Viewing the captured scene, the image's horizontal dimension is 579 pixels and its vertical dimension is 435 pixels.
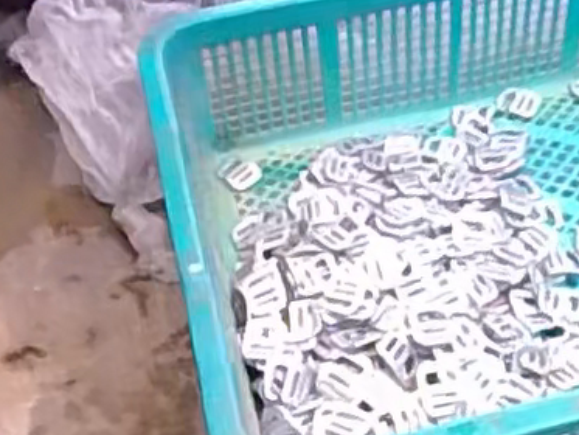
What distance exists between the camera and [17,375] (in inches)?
25.52

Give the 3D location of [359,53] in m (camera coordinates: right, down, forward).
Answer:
(0.054, -0.125, 0.747)

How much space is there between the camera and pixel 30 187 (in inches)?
30.47

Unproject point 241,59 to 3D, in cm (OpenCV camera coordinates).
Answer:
(-3.6, -11.7, 72.6)

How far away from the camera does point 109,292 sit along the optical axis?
694mm

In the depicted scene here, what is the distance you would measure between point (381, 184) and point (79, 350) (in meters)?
0.24

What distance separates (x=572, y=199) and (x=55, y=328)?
385mm

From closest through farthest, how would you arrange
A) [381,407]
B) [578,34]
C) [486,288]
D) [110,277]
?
[381,407]
[486,288]
[110,277]
[578,34]

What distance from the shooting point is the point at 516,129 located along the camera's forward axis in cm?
76.7

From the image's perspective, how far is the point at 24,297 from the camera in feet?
2.28

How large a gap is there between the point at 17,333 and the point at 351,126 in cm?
30.6

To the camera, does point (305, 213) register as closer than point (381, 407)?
No

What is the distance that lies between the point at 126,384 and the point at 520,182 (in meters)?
0.32

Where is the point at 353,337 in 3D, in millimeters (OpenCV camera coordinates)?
(39, 75, 595)

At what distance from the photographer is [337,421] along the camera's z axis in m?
0.57

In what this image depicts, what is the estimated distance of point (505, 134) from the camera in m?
0.77

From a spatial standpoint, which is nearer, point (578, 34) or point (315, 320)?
point (315, 320)

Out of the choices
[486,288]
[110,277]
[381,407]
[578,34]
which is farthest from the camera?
[578,34]

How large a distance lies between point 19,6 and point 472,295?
22.23 inches

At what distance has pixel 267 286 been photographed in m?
0.64

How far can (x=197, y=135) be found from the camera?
0.75 m

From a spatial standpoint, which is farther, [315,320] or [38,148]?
[38,148]

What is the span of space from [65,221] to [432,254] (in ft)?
0.92
